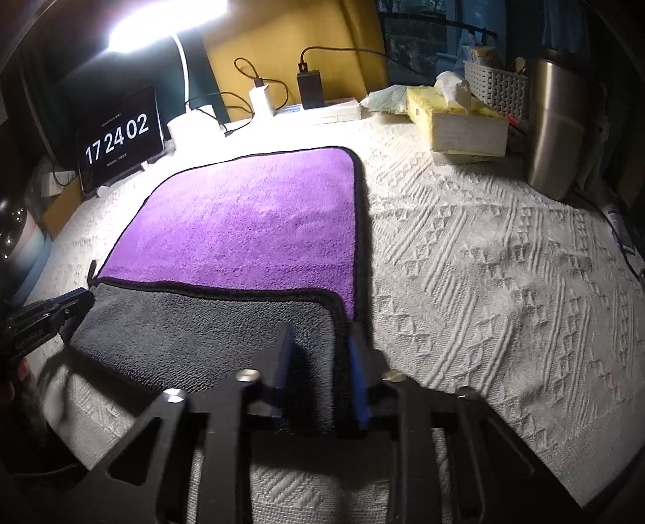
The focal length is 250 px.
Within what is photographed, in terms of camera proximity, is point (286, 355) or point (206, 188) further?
point (206, 188)

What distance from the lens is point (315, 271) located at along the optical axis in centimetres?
16.9

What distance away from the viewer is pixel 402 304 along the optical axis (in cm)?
14.8

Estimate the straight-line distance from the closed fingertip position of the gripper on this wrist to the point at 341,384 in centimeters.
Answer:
3.1

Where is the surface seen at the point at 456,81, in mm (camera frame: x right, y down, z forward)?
(153, -204, 190)

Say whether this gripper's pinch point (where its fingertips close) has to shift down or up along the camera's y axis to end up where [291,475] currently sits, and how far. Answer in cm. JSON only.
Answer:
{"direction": "down", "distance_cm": 7.2}

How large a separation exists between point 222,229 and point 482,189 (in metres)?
0.262

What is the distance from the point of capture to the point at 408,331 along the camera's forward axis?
5.33 inches

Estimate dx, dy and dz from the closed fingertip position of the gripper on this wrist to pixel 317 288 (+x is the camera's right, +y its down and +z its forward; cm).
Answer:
(-0.2, -2.1, 2.7)

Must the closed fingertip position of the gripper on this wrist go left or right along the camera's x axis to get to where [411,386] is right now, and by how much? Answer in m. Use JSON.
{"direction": "right", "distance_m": 0.030}

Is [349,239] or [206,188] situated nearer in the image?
[349,239]

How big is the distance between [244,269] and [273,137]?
27.0 cm

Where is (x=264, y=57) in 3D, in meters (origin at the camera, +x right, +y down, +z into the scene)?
(-0.100, -0.374, 0.326)

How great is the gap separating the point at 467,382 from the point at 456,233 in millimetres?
116

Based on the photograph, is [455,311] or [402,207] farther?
[402,207]

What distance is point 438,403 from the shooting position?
6.5cm

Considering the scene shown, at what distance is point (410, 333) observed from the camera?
5.27 inches

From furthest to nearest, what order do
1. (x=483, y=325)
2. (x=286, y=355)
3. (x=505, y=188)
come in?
1. (x=505, y=188)
2. (x=483, y=325)
3. (x=286, y=355)

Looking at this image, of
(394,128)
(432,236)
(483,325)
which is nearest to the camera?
(483,325)

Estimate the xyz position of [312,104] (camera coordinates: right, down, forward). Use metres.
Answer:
(-0.012, -0.271, 0.361)

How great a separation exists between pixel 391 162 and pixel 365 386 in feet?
0.832

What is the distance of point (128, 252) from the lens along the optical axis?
0.734 feet

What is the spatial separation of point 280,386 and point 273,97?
49.7cm

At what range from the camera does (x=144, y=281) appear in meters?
0.190

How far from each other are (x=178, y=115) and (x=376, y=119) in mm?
421

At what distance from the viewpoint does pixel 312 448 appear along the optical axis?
0.101 metres

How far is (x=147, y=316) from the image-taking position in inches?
6.12
